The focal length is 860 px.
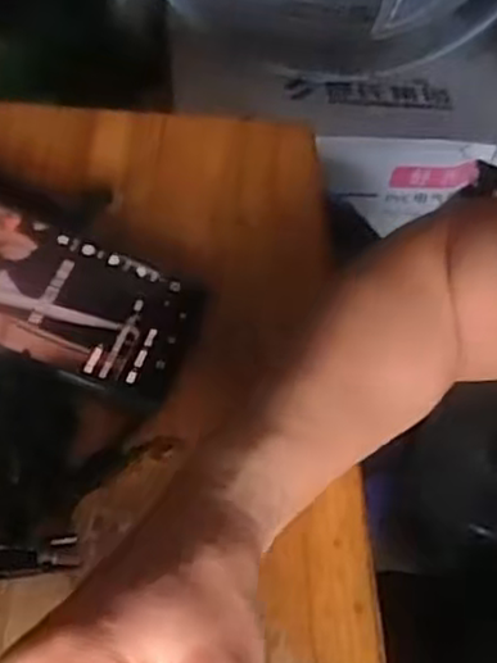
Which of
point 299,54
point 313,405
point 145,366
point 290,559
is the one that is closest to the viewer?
point 313,405

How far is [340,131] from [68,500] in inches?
24.68

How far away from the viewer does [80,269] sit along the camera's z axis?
40.4cm

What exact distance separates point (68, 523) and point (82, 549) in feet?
0.041

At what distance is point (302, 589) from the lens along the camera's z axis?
1.099ft

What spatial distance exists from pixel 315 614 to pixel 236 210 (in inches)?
9.02

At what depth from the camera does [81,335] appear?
0.383 metres

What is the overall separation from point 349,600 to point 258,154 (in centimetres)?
26.3

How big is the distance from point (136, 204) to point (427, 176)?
54.9 centimetres

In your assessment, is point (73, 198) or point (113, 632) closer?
point (113, 632)

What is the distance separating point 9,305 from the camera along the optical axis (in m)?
0.382

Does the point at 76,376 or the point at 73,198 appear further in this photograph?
the point at 73,198

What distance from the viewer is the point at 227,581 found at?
0.236 metres

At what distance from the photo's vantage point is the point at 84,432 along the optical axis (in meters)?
0.363

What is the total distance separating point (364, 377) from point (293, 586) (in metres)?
0.085

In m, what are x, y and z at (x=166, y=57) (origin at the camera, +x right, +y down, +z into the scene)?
(-0.103, -0.345, 1.066)

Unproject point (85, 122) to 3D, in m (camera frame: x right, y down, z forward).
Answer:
(-0.096, -0.124, 0.501)

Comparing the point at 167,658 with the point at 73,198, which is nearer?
the point at 167,658

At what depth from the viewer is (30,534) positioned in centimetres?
33.8

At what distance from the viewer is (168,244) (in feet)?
1.491

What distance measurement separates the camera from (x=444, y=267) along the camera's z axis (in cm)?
35.4

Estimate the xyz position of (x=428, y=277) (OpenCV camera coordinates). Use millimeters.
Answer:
(73, -22, 353)

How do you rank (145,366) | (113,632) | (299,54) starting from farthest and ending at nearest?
(299,54) → (145,366) → (113,632)
